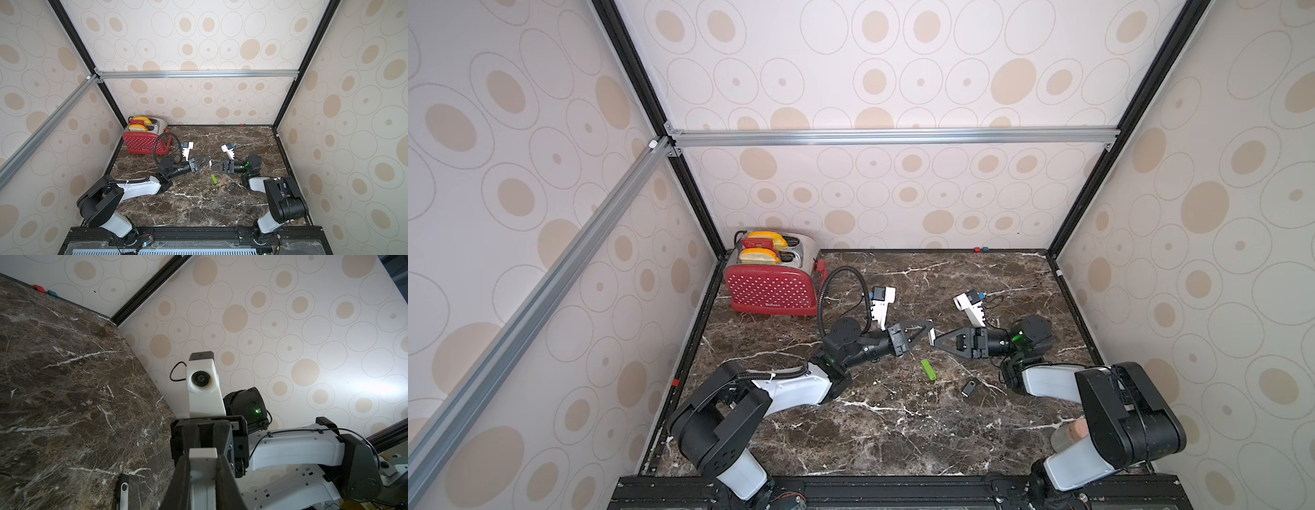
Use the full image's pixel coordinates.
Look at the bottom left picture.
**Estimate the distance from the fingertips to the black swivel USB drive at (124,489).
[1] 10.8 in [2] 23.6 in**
[1]

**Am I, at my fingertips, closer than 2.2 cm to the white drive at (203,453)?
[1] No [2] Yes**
[2]

